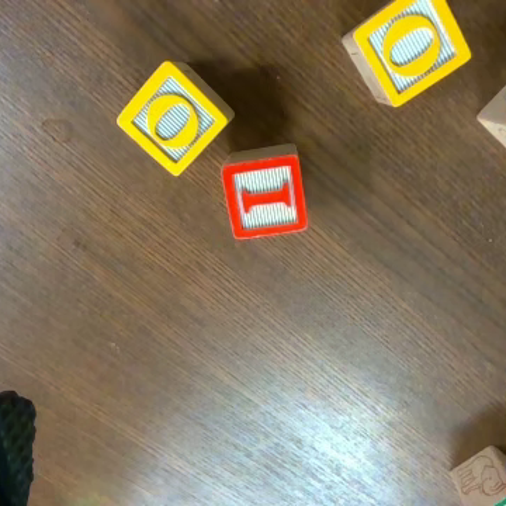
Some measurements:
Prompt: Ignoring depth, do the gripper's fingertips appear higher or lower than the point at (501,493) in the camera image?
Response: In the camera image, the gripper's fingertips appear higher than the point at (501,493).

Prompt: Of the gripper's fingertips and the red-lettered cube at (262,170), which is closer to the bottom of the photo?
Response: The gripper's fingertips are closer to the bottom edge than the red-lettered cube at (262,170).

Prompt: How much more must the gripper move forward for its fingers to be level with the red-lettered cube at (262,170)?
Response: The forward distance from the fingertips along the tool axis to the red-lettered cube at (262,170) is 10cm.

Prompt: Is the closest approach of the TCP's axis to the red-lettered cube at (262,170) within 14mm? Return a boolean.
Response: False

